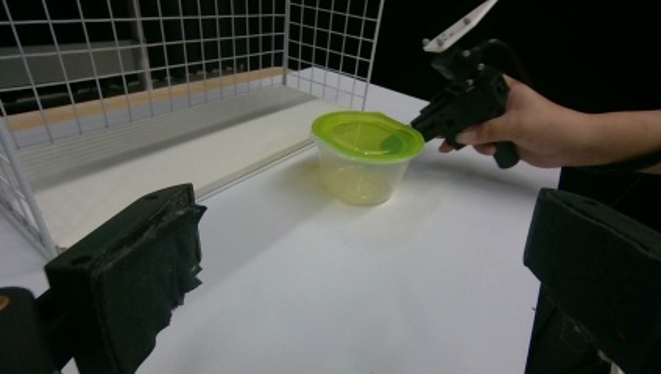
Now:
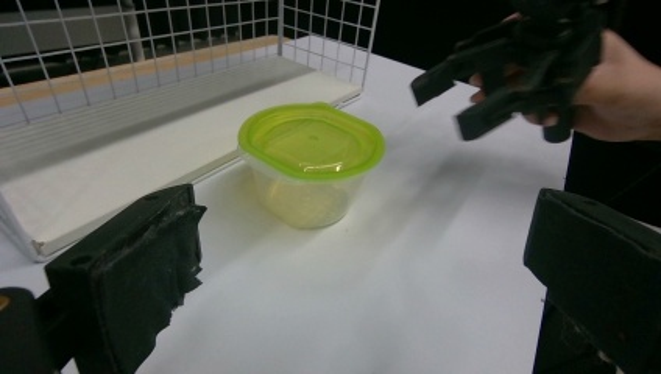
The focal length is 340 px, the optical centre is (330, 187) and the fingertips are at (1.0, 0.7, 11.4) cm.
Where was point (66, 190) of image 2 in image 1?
[86, 202]
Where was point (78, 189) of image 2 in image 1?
[98, 201]
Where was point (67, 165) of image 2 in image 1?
[88, 180]
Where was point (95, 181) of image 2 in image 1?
[114, 194]
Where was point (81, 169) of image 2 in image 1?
[101, 183]
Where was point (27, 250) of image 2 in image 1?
[50, 254]
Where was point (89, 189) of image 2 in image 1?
[108, 201]
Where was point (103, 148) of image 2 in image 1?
[121, 165]
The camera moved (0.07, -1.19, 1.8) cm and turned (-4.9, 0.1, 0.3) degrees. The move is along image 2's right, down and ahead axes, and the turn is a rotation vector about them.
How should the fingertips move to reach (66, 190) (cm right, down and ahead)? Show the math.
In image 1: (86, 202)
Lens distortion: small
Without the rotation = (86, 202) rotated by (4.9, -0.1, -0.3) degrees = (85, 174)
Parallax in x = 85 - 66 = 19 px
Pixels from centre = 85 - 330 = -245 px
Depth = (focal length * move right - pixels from centre * move ahead) / parallax = (340 * 0.07 - (-245) * 1.8) / 19 = (23.8 - (-441)) / 19 = 464.8 / 19 = 24.5 cm
Right of the camera ≈ -19.3 cm
Down from the camera ≈ 0.3 cm
From the fingertips = (right, down, depth) - fingertips = (-19.3, 0.3, 24.5) - (1.0, 0.7, 11.4) = (-20.3, -0.4, 13.1) cm
Would closing now pinch that exact spot? no
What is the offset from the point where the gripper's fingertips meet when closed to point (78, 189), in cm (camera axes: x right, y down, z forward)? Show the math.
In image 1: (98, 201)
Lens distortion: small
Without the rotation = (98, 201) rotated by (4.9, -0.1, -0.3) degrees = (97, 173)
Parallax in x = 97 - 78 = 19 px
Pixels from centre = 97 - 330 = -233 px
Depth = (focal length * move right - pixels from centre * move ahead) / parallax = (340 * 0.07 - (-233) * 1.8) / 19 = (23.8 - (-419.4)) / 19 = 443.2 / 19 = 23.3 cm
Right of the camera ≈ -17.5 cm
Down from the camera ≈ 0.1 cm
From the fingertips = (right, down, depth) - fingertips = (-17.5, 0.1, 23.3) - (1.0, 0.7, 11.4) = (-18.5, -0.6, 11.9) cm
Would closing now pinch that exact spot? no
